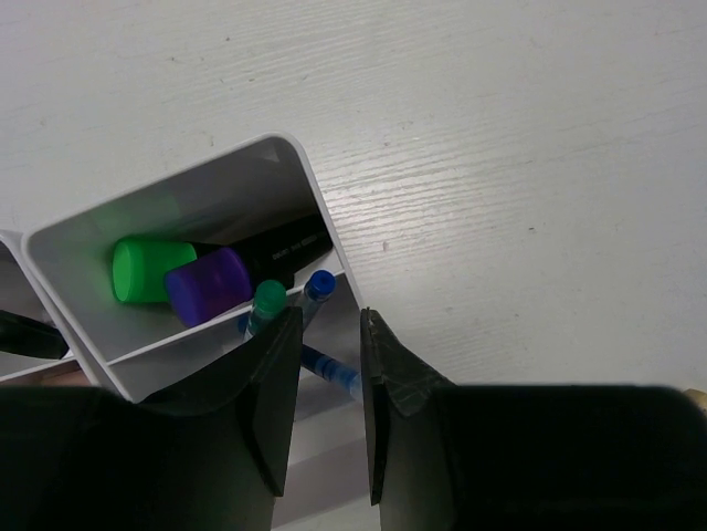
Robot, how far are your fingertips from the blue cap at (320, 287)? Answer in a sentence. The blue cap at (320, 287) lies roughly 0.5 inches from the fingertips.
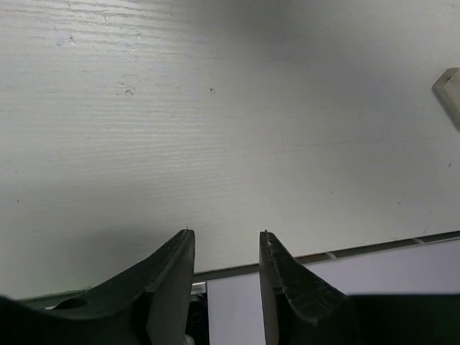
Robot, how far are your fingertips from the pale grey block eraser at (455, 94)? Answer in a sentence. The pale grey block eraser at (455, 94) lies roughly 9.9 inches from the fingertips.
